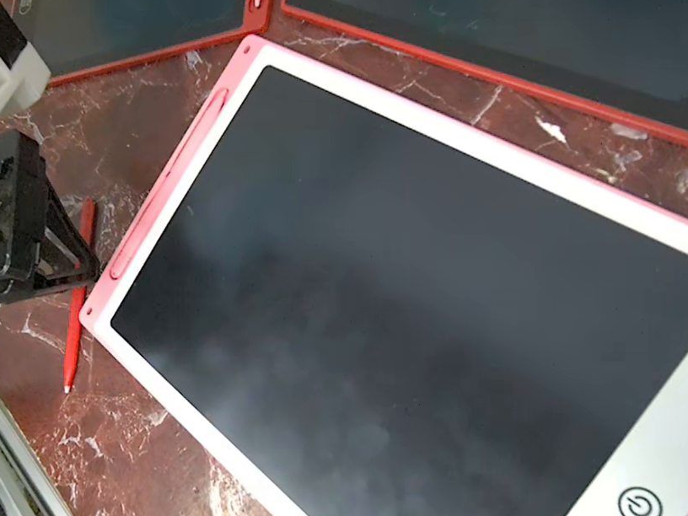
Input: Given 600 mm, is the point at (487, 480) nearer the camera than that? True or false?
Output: True
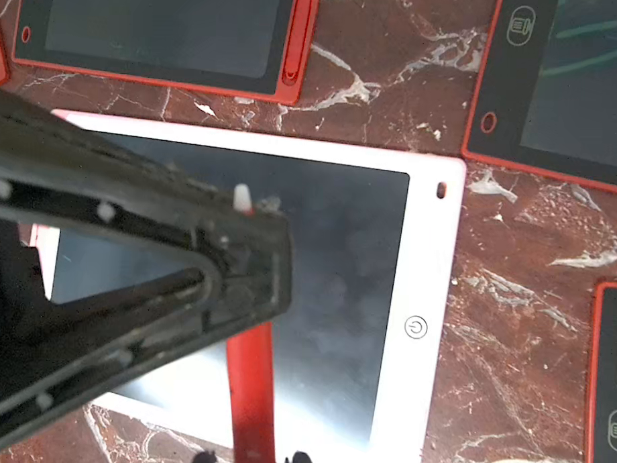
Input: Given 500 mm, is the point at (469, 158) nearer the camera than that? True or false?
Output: True
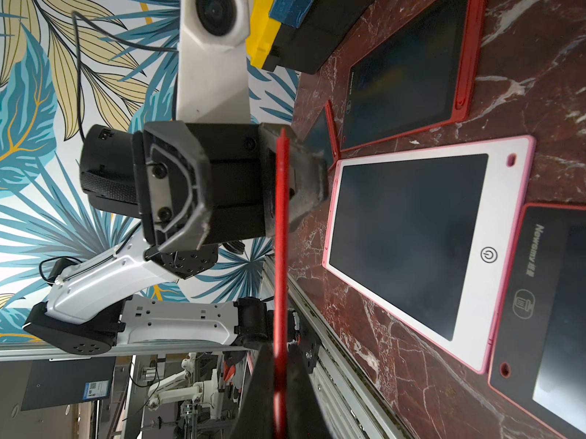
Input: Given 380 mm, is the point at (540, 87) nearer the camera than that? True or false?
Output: True
